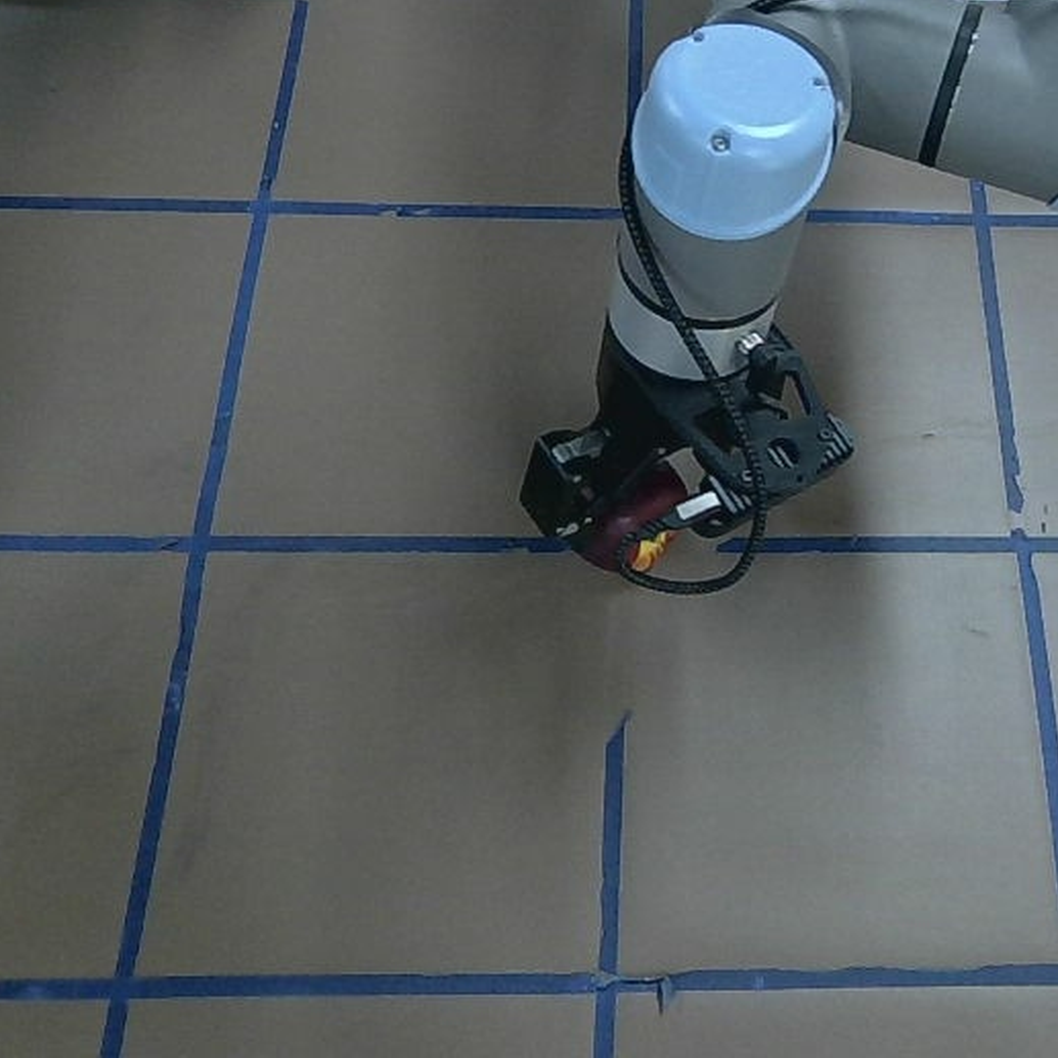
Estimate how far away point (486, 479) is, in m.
0.869
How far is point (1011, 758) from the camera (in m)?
0.800
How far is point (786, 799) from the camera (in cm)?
78.6
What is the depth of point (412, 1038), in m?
0.716
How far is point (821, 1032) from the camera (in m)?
0.726
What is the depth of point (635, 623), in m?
0.831
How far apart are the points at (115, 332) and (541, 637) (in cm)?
34.2
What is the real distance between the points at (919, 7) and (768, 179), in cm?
13.1
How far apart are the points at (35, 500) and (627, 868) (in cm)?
41.5
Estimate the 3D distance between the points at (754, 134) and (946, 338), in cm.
43.1
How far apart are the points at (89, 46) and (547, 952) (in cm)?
70.5
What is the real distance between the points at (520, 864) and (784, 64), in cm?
46.0
